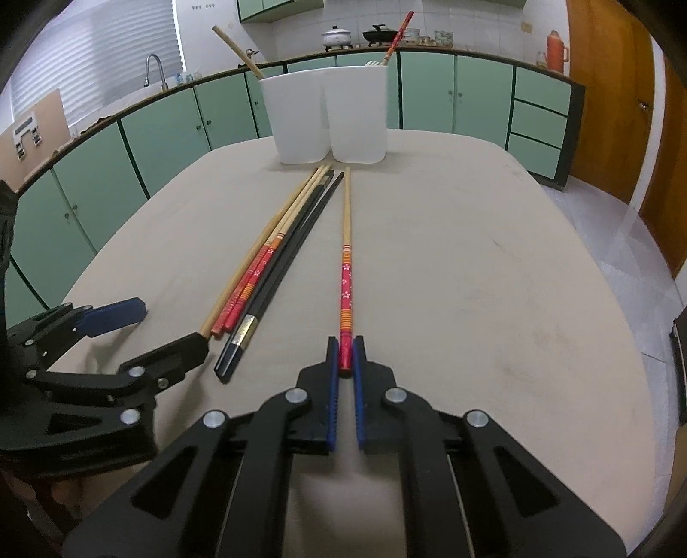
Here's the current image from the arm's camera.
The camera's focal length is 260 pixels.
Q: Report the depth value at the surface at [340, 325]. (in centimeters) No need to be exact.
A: 14
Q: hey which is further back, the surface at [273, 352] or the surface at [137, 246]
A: surface at [137, 246]
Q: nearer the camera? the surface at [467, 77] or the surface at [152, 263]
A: surface at [152, 263]
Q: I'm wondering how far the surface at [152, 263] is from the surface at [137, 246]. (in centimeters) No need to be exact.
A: 7
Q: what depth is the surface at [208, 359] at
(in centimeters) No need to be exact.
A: 13
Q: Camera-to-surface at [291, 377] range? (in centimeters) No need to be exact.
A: 12
